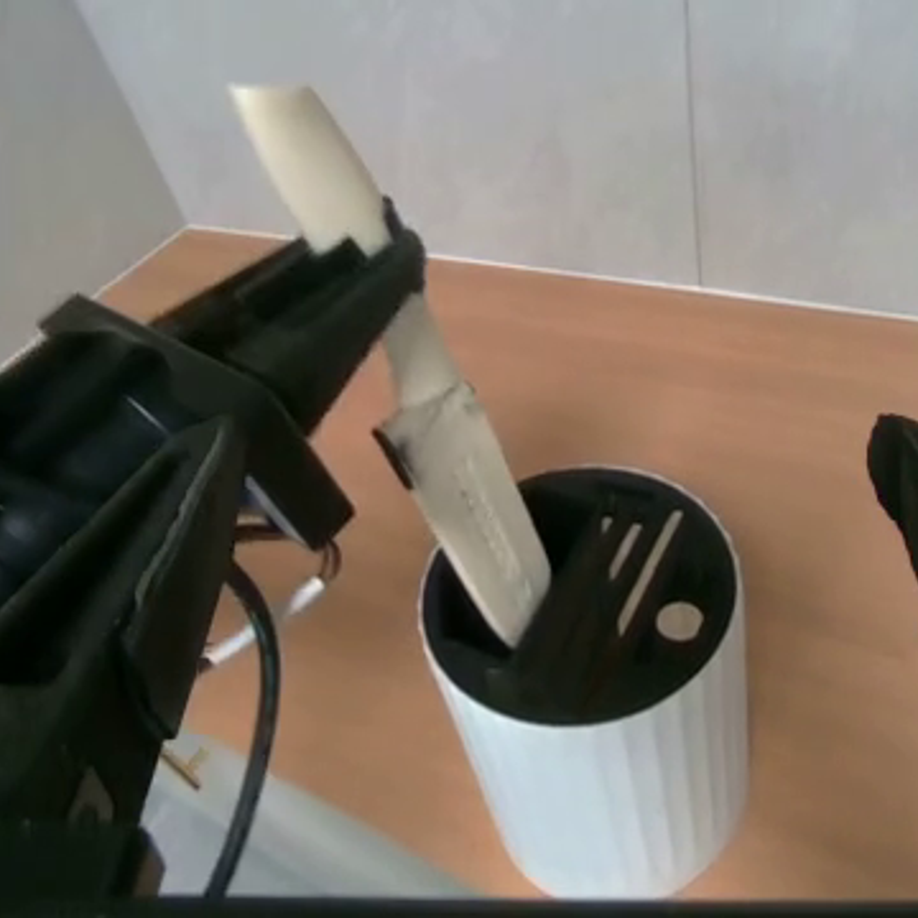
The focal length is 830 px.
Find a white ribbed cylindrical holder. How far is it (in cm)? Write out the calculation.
Location: (615, 794)
Opposite edges: (478, 773), (746, 691)
Span in the image = √((746 − 478)² + (773 − 691)²) = 280 px
Actual span ≈ 13.5 cm
Depth = focal length × actual span / span in the image = 830 × 13.5 / 280 = 40.0 cm
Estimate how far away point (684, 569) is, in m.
0.390
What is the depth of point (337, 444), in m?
0.813
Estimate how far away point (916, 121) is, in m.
0.640
